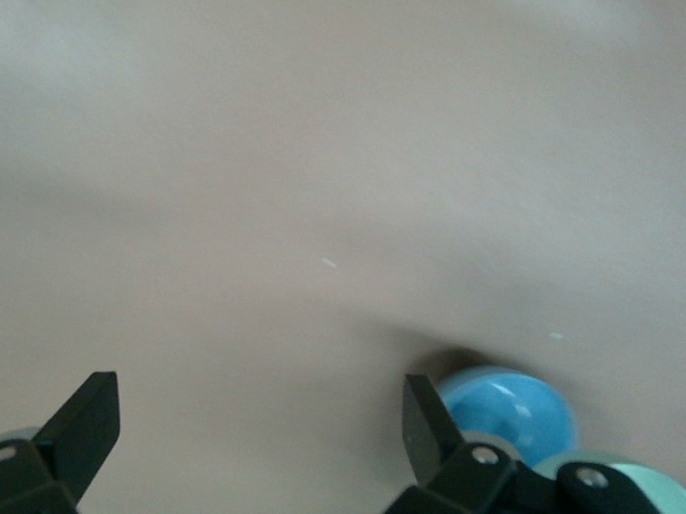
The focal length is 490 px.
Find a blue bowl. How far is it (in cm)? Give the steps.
Pixel: (509, 416)
Edge pixels: (450, 378), (577, 445)
Size in the image = sqrt((577 - 450)^2 + (445 - 378)^2) = 144 px
Real size ≈ 13.0 cm
Depth = focal length * real size / size in the image = 490 * 13.0 / 144 = 44.2 cm
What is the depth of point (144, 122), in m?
0.400
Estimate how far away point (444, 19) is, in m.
0.409
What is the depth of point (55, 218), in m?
0.405
